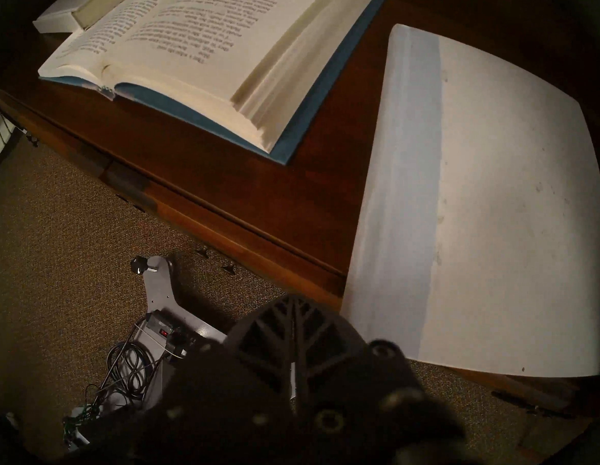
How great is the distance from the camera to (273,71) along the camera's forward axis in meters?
0.141

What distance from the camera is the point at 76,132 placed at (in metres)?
0.179

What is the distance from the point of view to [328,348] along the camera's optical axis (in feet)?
0.270

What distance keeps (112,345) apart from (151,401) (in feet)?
1.180

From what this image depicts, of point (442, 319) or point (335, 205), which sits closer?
point (442, 319)

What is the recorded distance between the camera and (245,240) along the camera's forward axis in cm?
16.1

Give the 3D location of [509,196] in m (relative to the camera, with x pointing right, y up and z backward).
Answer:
(0.126, 0.022, -0.135)

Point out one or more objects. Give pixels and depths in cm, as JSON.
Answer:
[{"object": "plain white book", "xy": [501, 207], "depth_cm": 13.3}]

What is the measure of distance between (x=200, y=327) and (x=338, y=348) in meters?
0.812

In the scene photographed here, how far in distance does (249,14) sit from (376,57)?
10.7 centimetres

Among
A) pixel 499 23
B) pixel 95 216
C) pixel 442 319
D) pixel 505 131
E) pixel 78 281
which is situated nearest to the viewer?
pixel 442 319

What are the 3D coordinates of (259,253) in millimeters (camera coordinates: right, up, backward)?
(-26, -13, -159)

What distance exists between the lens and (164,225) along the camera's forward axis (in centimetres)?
96.2

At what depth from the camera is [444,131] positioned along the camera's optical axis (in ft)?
0.482

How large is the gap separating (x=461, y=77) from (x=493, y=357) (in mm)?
185

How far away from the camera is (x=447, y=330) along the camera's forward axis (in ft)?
0.384

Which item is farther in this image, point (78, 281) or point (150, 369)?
point (78, 281)

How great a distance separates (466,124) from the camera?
0.148 m
